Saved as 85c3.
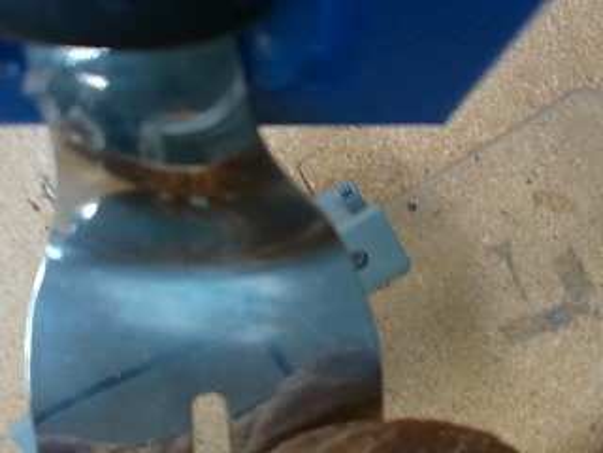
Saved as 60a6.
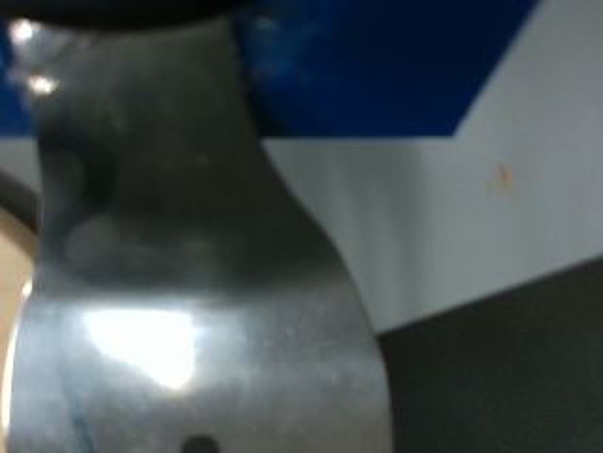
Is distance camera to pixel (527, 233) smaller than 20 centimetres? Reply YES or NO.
NO
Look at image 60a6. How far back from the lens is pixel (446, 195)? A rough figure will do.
The depth is 40 centimetres.
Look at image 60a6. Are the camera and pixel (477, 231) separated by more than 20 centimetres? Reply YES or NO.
YES
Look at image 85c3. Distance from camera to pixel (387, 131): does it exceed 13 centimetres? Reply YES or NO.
YES
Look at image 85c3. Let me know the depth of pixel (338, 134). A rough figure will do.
Roughly 24 centimetres from the viewpoint.
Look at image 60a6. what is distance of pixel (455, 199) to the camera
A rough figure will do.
Pixel (455, 199) sits about 40 centimetres away.
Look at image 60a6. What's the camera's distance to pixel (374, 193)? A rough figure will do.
Around 41 centimetres.
